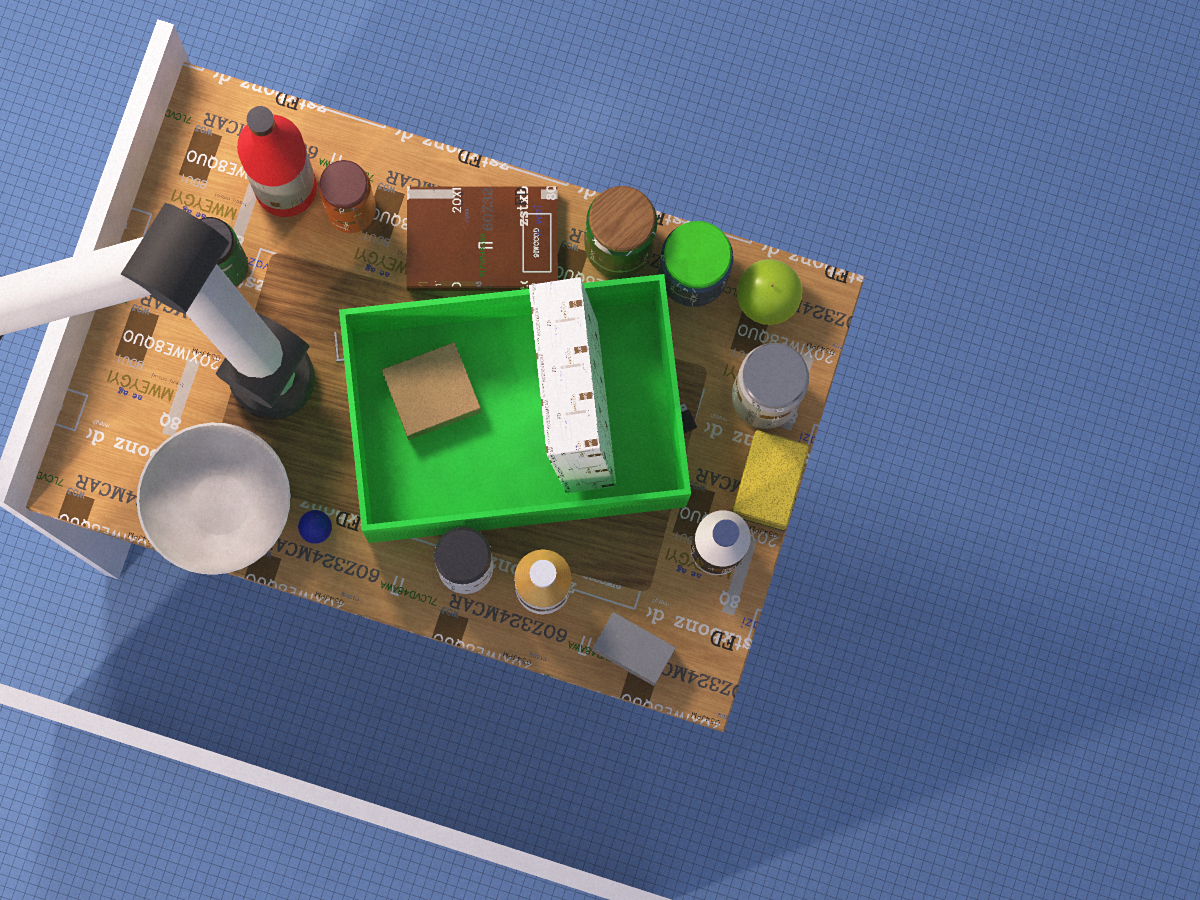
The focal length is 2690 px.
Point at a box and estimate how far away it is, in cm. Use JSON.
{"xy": [431, 391], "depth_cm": 319.4}
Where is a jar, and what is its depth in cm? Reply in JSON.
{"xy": [347, 196], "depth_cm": 313.1}
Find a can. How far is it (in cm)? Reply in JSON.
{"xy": [464, 560], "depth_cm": 307.8}
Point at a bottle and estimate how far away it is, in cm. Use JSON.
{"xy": [720, 542], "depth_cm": 304.7}
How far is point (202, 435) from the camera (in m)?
3.178
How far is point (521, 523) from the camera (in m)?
3.186
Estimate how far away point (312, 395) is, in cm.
322.7
